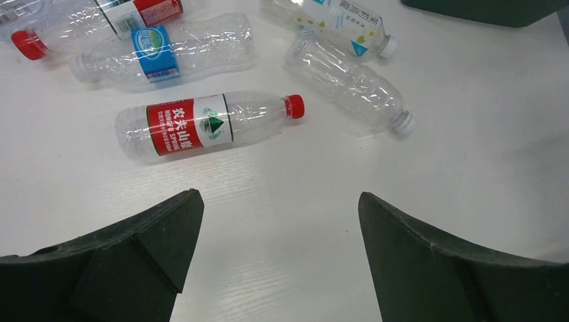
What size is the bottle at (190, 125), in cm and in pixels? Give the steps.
Physical size ≈ 22.6 cm
Edges: (117, 137), (304, 108)
Size in the image = sqrt((304 - 117)^2 + (137 - 108)^2) = 189 px
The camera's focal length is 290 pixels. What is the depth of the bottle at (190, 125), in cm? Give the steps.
Distance = focal length * physical size / size in the image = 290 * 22.6 / 189 = 34.7 cm
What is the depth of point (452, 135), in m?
0.47
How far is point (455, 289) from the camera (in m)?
0.06
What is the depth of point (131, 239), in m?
0.09
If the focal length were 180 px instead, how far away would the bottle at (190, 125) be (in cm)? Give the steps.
Distance = focal length * physical size / size in the image = 180 * 22.6 / 189 = 21.5 cm
